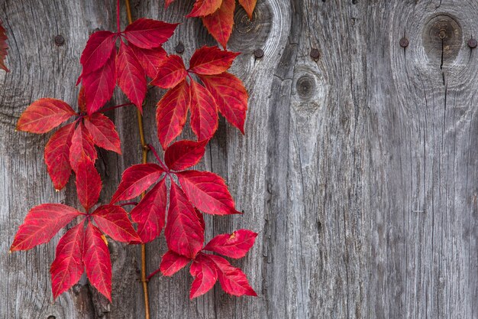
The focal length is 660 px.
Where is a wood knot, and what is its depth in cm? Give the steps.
Position in the image: (442, 38)
Endpoints: (442, 13), (442, 64)
Size in the image = 64 - 13 = 51 px
Physical size ≈ 4.8 cm
Distance = focal length × physical size / size in the image = 660 × 4.8 / 51 = 62.1 cm
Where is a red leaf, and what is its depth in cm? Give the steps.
Position in the image: (98, 261)
Endpoints: (89, 222), (110, 301)
Size in the image = √((110 - 89)² + (301 - 222)²) = 82 px
Physical size ≈ 6.8 cm
Distance = focal length × physical size / size in the image = 660 × 6.8 / 82 = 54.7 cm
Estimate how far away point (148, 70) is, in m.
0.58
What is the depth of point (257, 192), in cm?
62.4
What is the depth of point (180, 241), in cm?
57.5
